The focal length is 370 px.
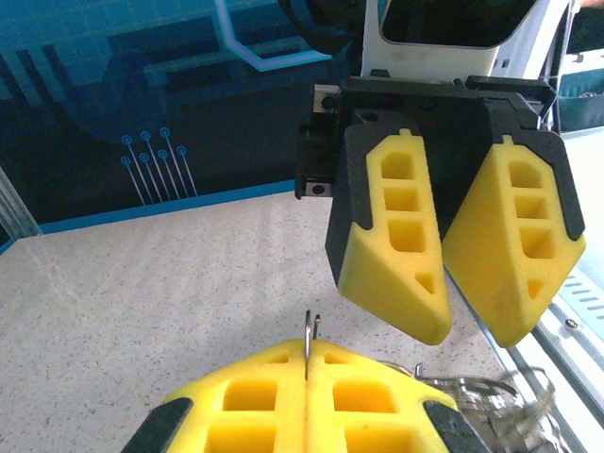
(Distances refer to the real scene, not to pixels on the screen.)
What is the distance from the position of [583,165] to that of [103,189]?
0.847 meters

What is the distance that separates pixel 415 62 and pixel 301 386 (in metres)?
0.129

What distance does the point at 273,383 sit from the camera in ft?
0.232

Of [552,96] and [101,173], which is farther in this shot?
[101,173]

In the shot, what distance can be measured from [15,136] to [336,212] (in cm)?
76.4

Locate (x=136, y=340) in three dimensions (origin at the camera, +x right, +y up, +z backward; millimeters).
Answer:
(-187, -129, -412)

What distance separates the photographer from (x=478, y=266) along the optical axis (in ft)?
0.413

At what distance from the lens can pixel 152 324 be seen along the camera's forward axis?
430 mm

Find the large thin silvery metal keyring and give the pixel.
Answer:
(308, 332)

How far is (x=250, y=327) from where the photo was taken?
401 millimetres

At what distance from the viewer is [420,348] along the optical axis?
1.115 feet

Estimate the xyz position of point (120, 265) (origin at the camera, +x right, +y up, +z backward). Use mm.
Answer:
(-274, -60, -551)

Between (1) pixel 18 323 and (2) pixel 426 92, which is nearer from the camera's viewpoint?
(2) pixel 426 92

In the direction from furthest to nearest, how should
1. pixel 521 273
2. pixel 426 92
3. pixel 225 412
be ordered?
pixel 426 92, pixel 521 273, pixel 225 412

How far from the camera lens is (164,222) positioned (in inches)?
25.45

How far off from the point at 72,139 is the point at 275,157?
0.372 m

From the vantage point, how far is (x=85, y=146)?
0.674 metres

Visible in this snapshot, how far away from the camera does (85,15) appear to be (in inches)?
22.31
